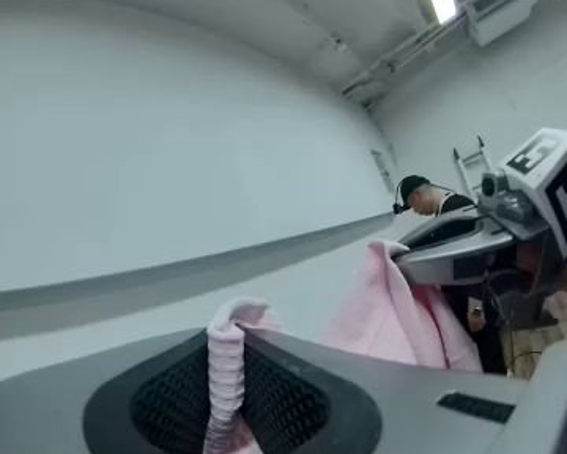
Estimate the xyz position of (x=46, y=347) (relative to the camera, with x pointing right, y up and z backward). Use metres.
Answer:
(-0.699, -0.400, -0.456)

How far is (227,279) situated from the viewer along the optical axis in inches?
40.49

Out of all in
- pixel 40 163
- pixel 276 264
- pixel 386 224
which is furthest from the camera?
pixel 386 224

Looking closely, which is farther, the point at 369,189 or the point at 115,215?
the point at 369,189

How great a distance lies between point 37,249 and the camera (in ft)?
1.40

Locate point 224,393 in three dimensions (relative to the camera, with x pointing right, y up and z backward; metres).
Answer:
(-0.024, -0.078, -0.097)

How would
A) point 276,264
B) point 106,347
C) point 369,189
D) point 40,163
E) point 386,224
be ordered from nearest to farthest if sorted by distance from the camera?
point 40,163 < point 106,347 < point 276,264 < point 369,189 < point 386,224

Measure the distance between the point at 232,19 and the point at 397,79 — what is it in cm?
232.1

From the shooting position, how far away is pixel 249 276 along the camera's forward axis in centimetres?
112.1

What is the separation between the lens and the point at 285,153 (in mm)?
1402

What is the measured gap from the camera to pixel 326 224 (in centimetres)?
144.3

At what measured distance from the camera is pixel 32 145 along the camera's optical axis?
465mm

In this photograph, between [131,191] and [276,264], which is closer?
[131,191]

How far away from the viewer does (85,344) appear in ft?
1.81

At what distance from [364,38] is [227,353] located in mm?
2778

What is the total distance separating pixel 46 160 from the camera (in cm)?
49.6

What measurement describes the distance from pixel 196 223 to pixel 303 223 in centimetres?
62.0

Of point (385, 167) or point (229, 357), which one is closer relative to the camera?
point (229, 357)

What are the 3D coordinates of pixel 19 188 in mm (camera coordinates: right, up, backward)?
(-760, 110, -418)

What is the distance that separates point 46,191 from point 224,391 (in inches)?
31.38

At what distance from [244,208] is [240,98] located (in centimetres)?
74.9

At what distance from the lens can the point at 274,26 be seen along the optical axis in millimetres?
1544

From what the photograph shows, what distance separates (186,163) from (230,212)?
27.5cm
